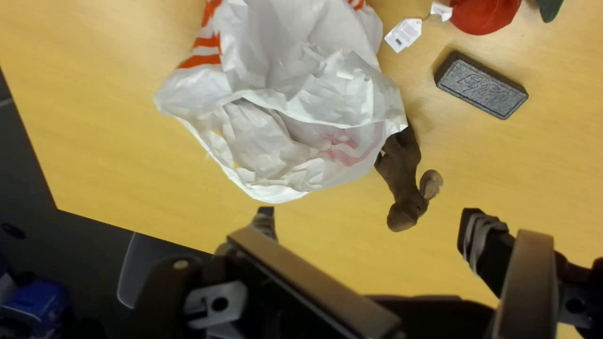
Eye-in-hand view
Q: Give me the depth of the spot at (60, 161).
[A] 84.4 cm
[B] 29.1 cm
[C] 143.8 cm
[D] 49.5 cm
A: [A]
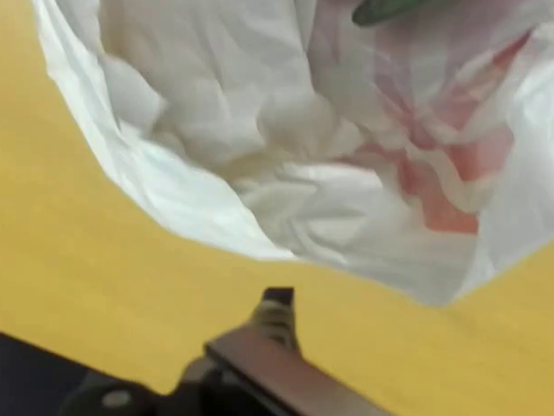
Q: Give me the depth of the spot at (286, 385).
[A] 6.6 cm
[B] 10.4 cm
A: [B]
